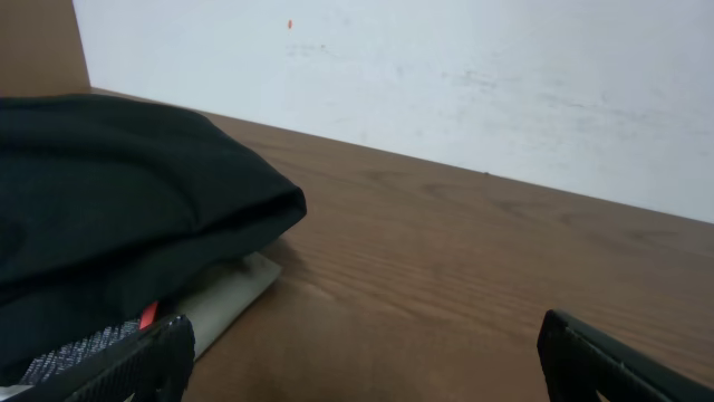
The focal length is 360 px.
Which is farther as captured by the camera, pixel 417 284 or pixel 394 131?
pixel 394 131

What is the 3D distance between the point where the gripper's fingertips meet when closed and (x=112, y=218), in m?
0.142

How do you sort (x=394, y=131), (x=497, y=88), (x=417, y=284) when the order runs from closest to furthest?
(x=417, y=284), (x=497, y=88), (x=394, y=131)

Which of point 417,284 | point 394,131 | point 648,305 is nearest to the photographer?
point 417,284

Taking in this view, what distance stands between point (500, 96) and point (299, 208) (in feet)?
1.489

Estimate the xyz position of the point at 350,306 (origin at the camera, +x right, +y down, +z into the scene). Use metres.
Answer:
(-0.009, 0.093, 0.321)

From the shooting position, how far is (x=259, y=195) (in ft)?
0.658

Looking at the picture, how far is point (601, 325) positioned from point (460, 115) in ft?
1.154

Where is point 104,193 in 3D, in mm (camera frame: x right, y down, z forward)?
(-124, -4, 174)

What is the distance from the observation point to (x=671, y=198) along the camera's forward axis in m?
0.597

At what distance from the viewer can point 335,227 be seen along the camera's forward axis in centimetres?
41.5

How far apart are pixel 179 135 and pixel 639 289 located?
0.497m

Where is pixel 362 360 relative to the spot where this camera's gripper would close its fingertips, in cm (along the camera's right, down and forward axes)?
(0.2, 8.8, 18.2)

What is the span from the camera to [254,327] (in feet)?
0.935

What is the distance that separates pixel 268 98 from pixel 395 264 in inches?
14.99

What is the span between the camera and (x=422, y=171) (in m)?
0.581

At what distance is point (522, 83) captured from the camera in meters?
0.542

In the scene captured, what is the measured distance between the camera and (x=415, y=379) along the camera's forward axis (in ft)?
0.891

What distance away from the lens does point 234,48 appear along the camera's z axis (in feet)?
1.885

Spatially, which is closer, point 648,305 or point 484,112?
point 648,305

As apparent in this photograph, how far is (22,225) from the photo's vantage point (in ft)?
0.500

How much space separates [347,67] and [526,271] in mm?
389

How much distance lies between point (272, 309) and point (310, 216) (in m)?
0.143

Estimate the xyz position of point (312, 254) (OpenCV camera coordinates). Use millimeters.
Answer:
(-48, 53, 370)

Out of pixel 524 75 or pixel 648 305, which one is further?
pixel 524 75

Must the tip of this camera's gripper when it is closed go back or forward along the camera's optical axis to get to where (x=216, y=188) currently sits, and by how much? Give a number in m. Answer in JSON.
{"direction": "forward", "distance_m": 0.099}

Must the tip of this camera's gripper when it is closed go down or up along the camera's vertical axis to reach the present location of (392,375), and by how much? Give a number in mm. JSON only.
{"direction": "down", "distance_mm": 97}
